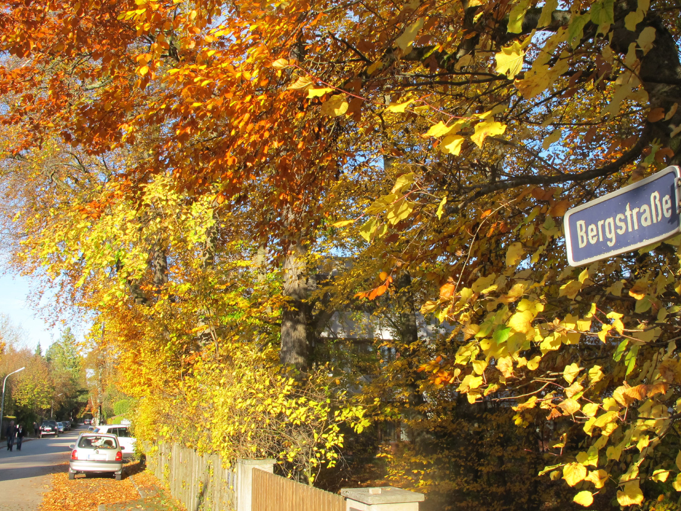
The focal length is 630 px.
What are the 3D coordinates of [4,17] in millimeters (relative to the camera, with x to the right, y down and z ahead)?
(-4530, -3206, 8619)

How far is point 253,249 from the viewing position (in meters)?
17.5

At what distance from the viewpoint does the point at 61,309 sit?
27.1 m

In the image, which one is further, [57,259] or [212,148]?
[57,259]

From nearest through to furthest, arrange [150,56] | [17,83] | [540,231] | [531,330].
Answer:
1. [531,330]
2. [540,231]
3. [150,56]
4. [17,83]

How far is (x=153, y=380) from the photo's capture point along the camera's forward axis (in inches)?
649

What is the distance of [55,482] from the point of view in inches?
802

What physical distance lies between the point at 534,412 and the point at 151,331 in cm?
1140

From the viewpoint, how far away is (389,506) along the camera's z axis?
418cm

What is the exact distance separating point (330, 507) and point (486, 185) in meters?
2.80

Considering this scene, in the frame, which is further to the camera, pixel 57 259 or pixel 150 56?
pixel 57 259

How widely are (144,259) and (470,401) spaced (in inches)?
441

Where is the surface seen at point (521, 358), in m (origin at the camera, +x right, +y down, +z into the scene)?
(0.96, 0.55, 3.36)

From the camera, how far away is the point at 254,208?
10.3 metres

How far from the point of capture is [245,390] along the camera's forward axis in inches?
336

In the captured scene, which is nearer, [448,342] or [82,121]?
[82,121]

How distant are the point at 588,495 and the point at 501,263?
3.65m

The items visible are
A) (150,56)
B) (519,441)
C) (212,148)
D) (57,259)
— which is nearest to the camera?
(150,56)

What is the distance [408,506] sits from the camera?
423 cm

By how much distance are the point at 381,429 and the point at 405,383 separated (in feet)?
16.0

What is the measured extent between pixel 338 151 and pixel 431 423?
6.76m

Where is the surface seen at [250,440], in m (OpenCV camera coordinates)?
(-1.21, 2.49, 8.57)

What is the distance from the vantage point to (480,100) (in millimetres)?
6361
